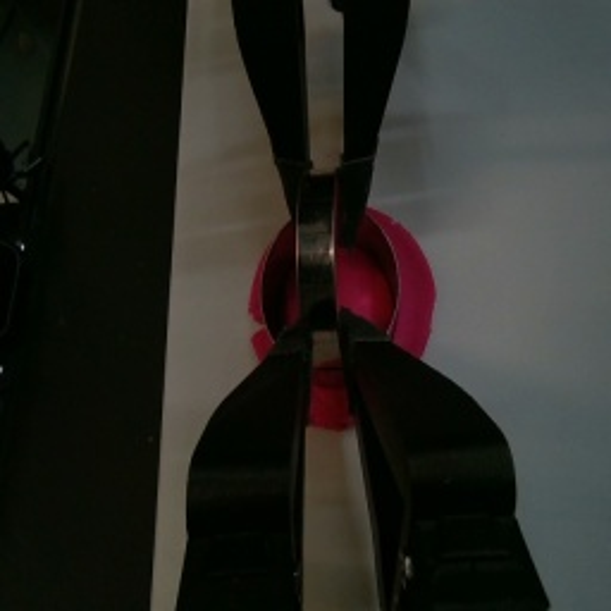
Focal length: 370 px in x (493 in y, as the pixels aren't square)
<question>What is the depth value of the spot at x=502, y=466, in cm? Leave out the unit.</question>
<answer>7.1</answer>
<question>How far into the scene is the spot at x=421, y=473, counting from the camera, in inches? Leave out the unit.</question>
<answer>2.8</answer>
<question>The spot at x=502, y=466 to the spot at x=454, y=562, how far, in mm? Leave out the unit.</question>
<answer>17</answer>
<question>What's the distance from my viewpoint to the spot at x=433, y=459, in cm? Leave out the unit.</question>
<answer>7.1</answer>
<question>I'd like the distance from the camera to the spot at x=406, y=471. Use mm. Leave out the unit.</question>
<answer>71</answer>
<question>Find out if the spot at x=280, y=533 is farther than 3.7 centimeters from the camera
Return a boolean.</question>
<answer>true</answer>
